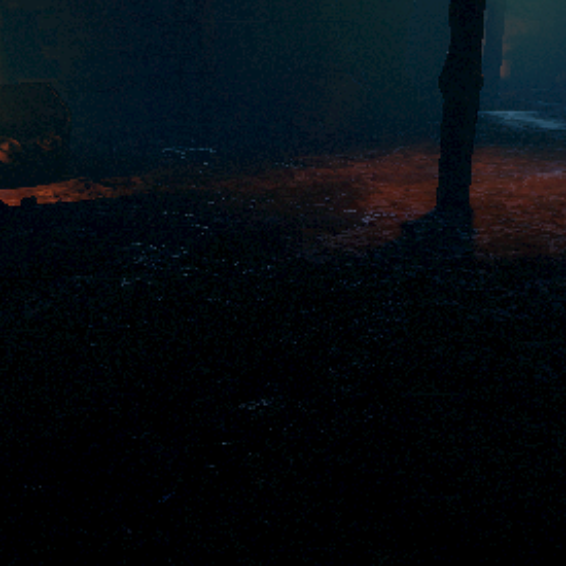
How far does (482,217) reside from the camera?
7063mm

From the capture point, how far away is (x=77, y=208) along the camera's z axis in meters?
7.46

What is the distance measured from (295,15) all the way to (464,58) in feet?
24.4

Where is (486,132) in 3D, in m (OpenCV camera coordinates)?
(3.97, -2.99, 13.02)

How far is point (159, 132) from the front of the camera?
1234 cm

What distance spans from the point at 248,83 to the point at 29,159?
5.10 m

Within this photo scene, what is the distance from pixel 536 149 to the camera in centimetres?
1092

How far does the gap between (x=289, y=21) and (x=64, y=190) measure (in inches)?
273

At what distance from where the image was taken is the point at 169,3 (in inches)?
491

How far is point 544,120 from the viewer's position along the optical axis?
14.5 metres

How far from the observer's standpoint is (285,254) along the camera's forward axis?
5.92m

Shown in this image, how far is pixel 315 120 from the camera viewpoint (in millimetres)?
11887

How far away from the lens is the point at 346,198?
25.9 ft

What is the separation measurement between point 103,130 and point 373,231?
7.48 metres

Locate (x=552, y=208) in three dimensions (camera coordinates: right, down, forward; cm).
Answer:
(295, -84, 735)

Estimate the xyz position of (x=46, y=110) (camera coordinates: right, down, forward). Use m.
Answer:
(-3.21, -2.36, 8.73)
